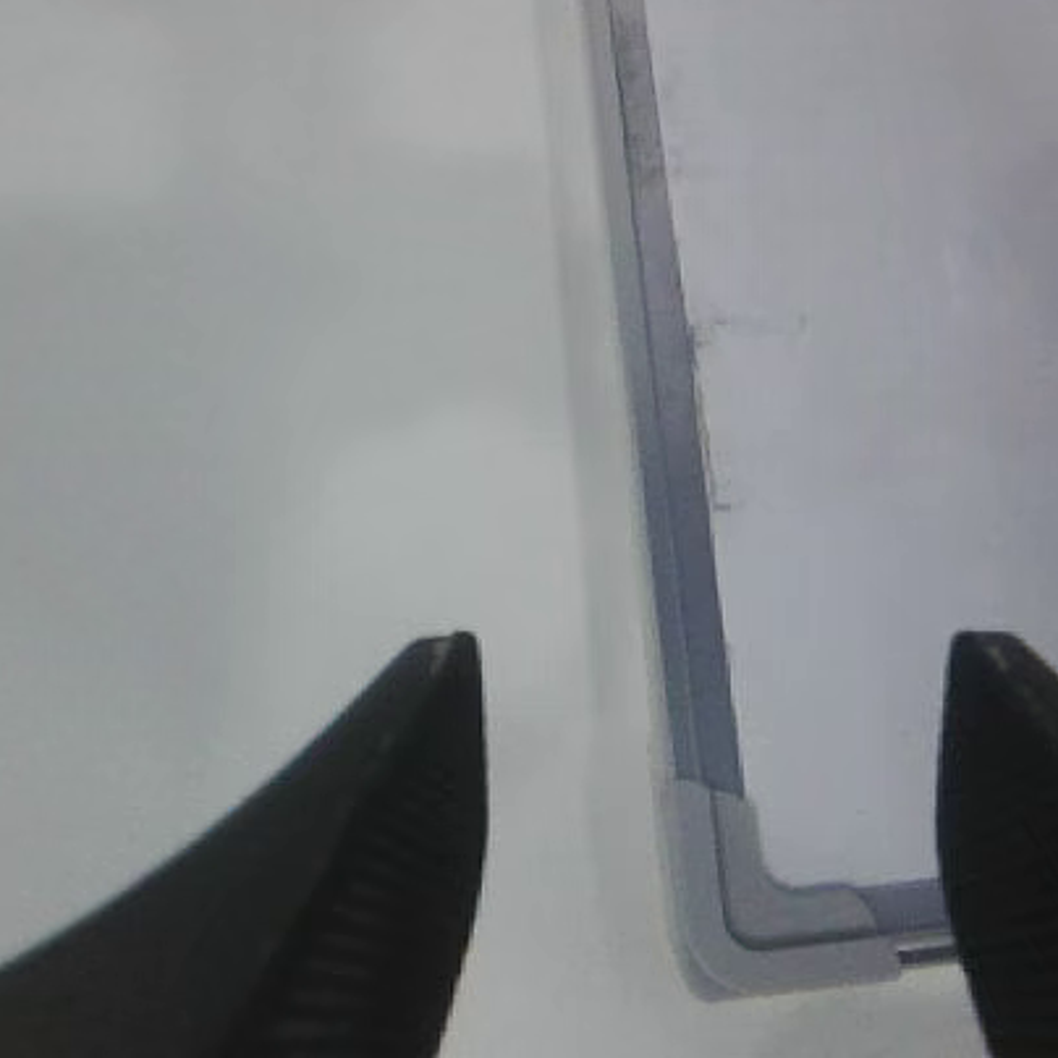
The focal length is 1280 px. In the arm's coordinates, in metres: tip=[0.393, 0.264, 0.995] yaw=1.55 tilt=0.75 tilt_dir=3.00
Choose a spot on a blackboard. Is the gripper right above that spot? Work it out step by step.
Blackboard: at (1030, 119)
Where the gripper would land: (602, 830)
Offset right in the picture ≈ 0.124 m
Offset up in the picture ≈ 0.209 m
Picture right, in the arm's axes = (cos(yaw), sin(yaw)) = (cos(1.55), sin(1.55)) = (0.021, 1.000)
Picture up, in the arm's axes = (-sin(yaw), cos(yaw)) = (-1.000, 0.021)
Move = offset right × picture right + offset up × picture up = 0.124 × (0.021, 1.000) + 0.209 × (-1.000, 0.021) = (-0.206, 0.128) m
New position = tip + move = (0.393, 0.264) + (-0.206, 0.128) = (0.187, 0.392) m
Distance to move = √((-0.206)² + 0.128²) = 0.243 m
Lined up (within 0.02 m)? 0.243 ≥ 0.02, so no
